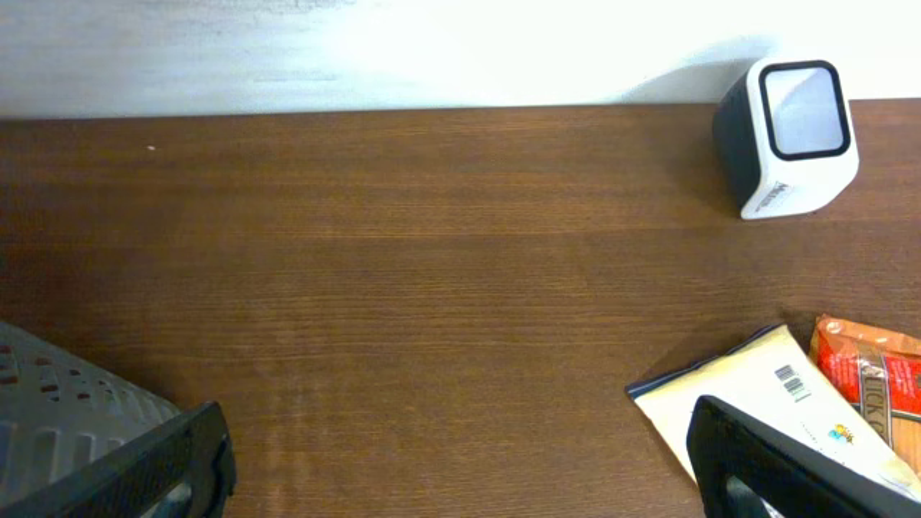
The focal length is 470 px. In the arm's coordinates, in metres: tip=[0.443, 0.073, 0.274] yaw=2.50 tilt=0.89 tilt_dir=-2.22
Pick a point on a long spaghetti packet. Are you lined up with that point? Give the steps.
Long spaghetti packet: at (865, 354)
Where the gripper would land if lowered straight down: (455, 463)
Offset right in the image ≈ 0.319 m
Offset up in the image ≈ 0.079 m
Image right, in the arm's axes = (cos(yaw), sin(yaw)) = (cos(2.50), sin(2.50)) = (-0.801, 0.598)
Image up, in the arm's axes = (-sin(yaw), cos(yaw)) = (-0.598, -0.801)
Move = offset right × image right + offset up × image up = 0.319 × (-0.801, 0.598) + 0.079 × (-0.598, -0.801) = (-0.303, 0.127) m
Goal = tip + move = (0.443, 0.073) + (-0.303, 0.127) = (0.140, 0.200) m
Distance to move = √((-0.303)² + 0.127²) = 0.329 m
Lined up (within 0.02 m)? 0.329 ≥ 0.02, so no
